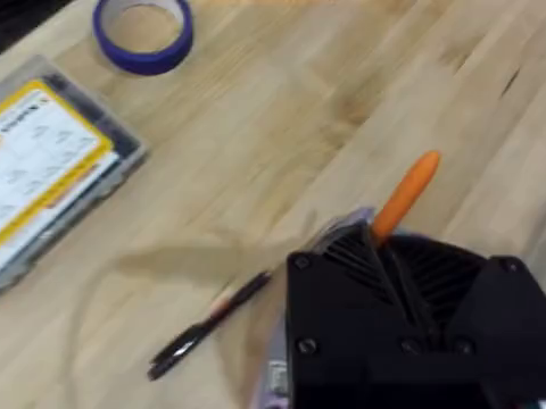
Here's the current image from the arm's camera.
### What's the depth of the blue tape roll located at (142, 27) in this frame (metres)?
~0.44 metres

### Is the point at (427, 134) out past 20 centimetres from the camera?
yes

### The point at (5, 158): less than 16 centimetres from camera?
no

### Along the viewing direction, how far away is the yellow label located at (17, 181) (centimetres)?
~34 centimetres

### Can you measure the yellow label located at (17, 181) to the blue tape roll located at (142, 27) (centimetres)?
~20 centimetres

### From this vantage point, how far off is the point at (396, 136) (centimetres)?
~45 centimetres

